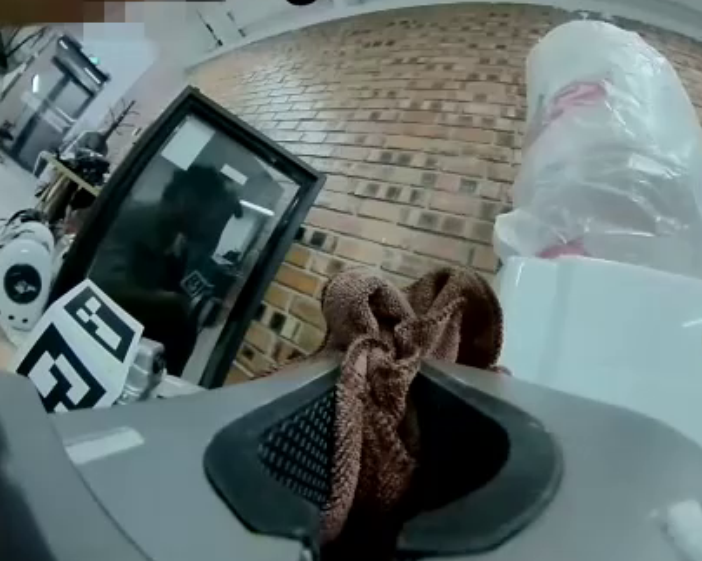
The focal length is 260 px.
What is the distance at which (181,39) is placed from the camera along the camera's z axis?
1917mm

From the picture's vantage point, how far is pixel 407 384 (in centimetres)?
9.4

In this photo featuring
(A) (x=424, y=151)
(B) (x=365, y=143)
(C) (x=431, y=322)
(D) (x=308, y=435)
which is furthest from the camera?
(B) (x=365, y=143)

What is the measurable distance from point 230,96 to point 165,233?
55.56 inches

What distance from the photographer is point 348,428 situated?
9.3cm

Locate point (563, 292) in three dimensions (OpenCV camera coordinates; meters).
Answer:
(0.109, 0.011, 0.111)

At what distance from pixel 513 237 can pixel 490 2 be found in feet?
5.20

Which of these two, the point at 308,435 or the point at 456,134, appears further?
the point at 456,134

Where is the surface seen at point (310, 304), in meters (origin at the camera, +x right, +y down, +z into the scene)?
(-0.101, 0.061, 0.658)

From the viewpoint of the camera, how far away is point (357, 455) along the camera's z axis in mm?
93

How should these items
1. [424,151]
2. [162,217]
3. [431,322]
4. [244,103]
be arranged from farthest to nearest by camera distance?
1. [244,103]
2. [424,151]
3. [162,217]
4. [431,322]

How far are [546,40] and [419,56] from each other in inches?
30.24

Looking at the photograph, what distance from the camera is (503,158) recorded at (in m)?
0.56

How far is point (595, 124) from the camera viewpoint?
0.16m

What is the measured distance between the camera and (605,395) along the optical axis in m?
0.09

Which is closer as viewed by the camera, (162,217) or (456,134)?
(162,217)

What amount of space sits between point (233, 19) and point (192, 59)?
2.259 feet

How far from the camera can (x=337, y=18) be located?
1.24 meters

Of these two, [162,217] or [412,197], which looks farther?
[412,197]

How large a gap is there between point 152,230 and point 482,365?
0.60 metres

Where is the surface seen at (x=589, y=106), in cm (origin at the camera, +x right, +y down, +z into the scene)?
(24.3, -16.9, 16.3)

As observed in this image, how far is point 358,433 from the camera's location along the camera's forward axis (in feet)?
0.31

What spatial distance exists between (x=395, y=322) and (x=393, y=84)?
1.02 metres
